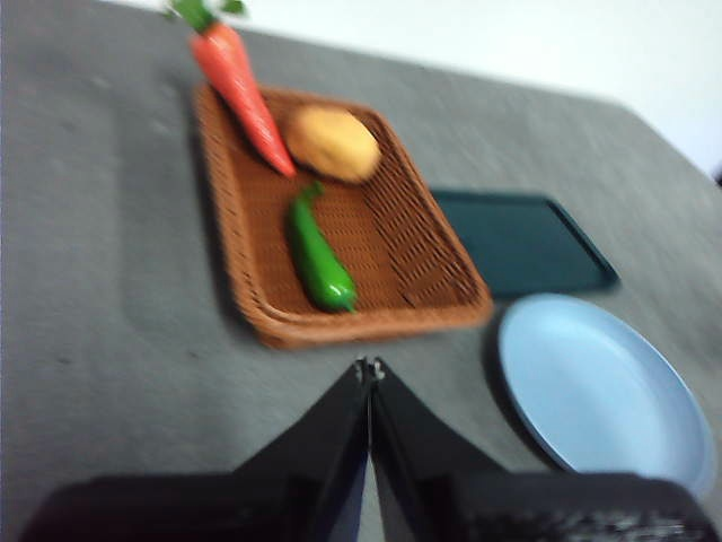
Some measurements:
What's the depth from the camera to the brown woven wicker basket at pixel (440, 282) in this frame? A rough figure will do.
around 0.42 m

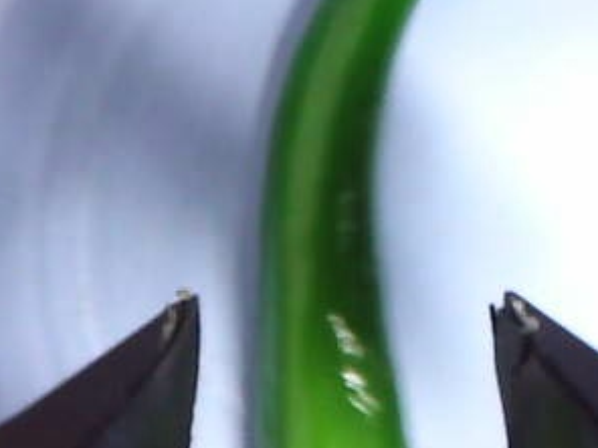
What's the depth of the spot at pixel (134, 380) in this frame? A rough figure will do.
around 0.11 m

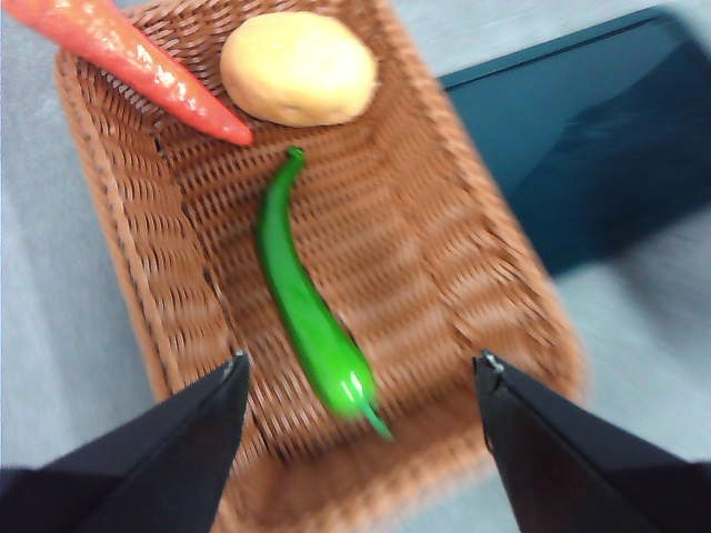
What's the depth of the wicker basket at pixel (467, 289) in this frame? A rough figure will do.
around 0.29 m

